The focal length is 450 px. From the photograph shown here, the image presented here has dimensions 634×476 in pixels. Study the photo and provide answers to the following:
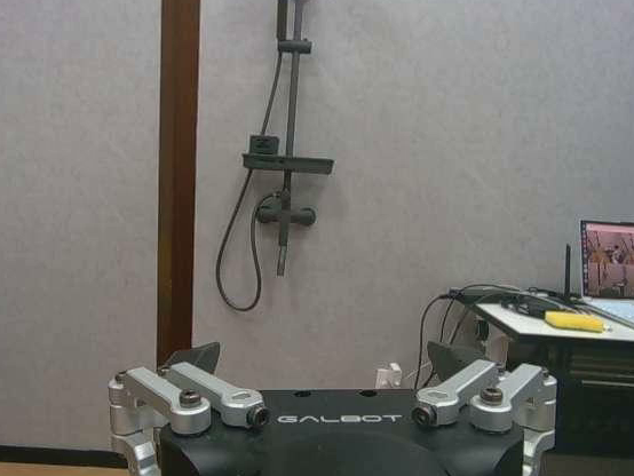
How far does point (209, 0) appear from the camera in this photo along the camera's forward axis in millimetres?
1429

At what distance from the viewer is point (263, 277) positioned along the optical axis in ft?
5.000

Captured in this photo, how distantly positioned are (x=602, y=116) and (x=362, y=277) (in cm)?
95.2

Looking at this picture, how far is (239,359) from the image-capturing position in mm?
1546

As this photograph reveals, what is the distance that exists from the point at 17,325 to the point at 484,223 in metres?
1.640

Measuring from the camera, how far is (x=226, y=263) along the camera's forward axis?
1512 mm

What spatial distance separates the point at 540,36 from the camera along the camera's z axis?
147.8 centimetres

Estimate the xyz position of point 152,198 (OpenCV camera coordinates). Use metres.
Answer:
(-0.547, -0.131, 1.482)

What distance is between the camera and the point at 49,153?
1.460 metres

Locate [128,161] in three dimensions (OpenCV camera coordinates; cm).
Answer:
(-62.3, -25.2, 147.1)

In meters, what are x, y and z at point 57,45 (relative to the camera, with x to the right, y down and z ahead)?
(-0.839, -0.625, 1.429)

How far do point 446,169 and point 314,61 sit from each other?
0.561 meters

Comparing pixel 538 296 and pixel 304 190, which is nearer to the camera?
pixel 538 296

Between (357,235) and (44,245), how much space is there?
1063mm

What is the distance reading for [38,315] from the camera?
59.39 inches

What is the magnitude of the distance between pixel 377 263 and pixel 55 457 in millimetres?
1330

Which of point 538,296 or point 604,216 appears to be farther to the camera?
point 604,216

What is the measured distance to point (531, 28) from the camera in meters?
1.475

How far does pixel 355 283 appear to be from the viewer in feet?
5.039

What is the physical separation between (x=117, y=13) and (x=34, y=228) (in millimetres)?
759
